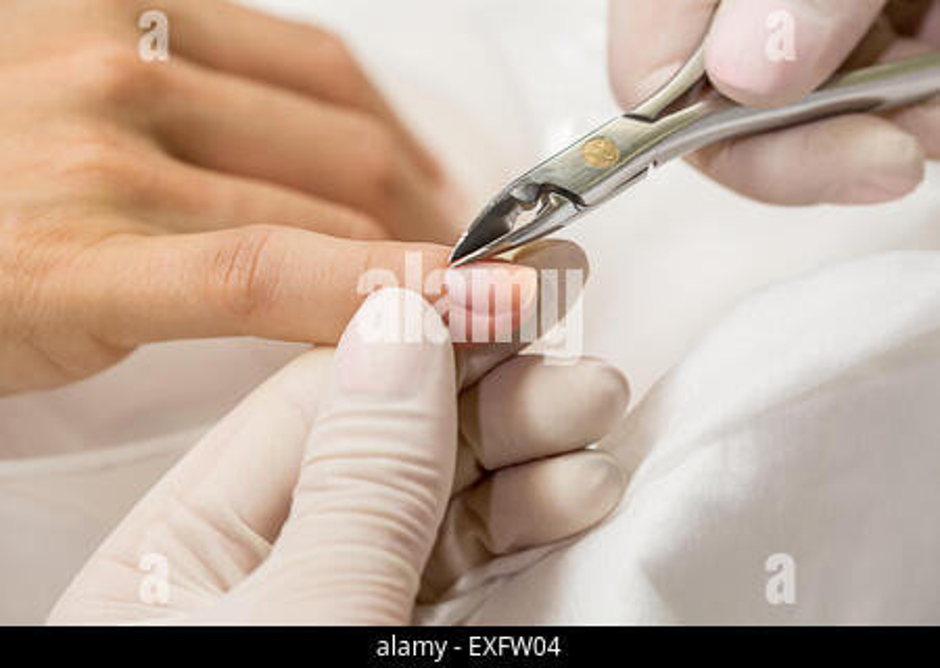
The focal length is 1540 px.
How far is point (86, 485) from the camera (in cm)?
28.4
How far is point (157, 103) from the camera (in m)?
0.298
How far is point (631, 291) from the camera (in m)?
0.301
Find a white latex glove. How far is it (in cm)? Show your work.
Position in the image: (364, 483)
Edge pixels: (51, 616), (623, 383)
Size in the image = sqrt((623 - 51)^2 + (616 - 383)^2) = 618 px
True size ≈ 8.6 cm
Depth = focal length * true size / size in the image = 1540 * 8.6 / 618 = 21.4 cm
